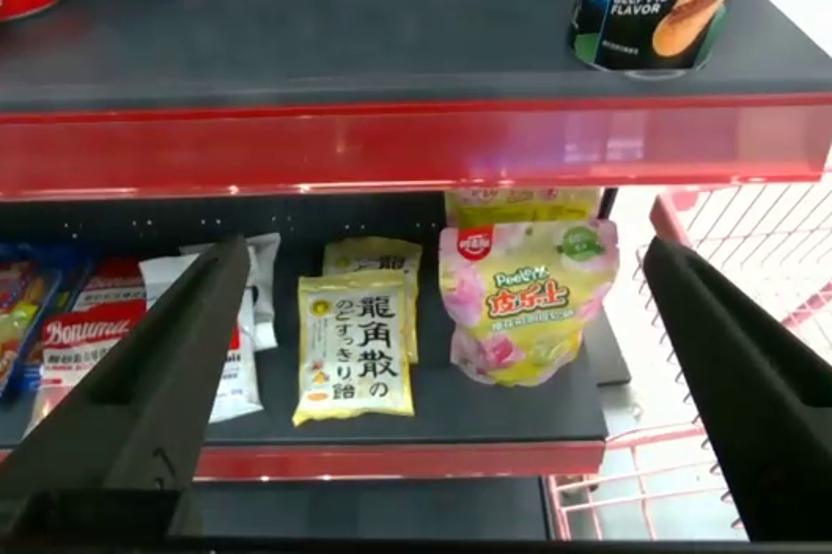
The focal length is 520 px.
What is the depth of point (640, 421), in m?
1.109
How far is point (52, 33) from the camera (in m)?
0.274
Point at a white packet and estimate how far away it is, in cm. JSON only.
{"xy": [238, 397], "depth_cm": 57.5}
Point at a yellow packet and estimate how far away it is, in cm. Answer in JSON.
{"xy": [353, 304], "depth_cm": 63.2}
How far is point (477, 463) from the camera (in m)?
0.561
